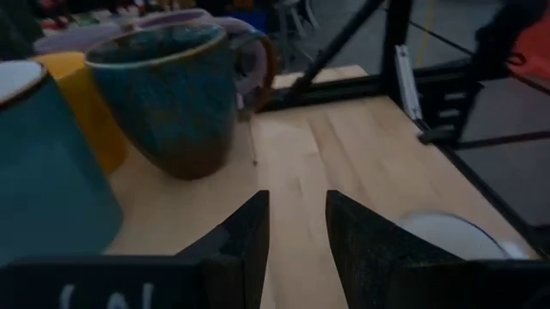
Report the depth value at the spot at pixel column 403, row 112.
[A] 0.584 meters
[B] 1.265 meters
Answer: [A] 0.584 meters
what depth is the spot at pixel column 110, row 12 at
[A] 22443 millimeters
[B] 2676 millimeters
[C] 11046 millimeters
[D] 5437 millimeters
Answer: [B] 2676 millimeters
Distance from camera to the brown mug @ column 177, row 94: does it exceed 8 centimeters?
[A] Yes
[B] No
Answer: [A] Yes
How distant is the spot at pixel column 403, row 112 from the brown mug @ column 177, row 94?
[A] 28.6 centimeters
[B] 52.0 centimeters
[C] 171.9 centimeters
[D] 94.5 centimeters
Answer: [B] 52.0 centimeters
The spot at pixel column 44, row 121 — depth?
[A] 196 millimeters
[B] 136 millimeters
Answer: [B] 136 millimeters
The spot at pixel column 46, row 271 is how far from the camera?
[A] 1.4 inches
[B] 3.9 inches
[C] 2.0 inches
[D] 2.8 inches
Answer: [A] 1.4 inches
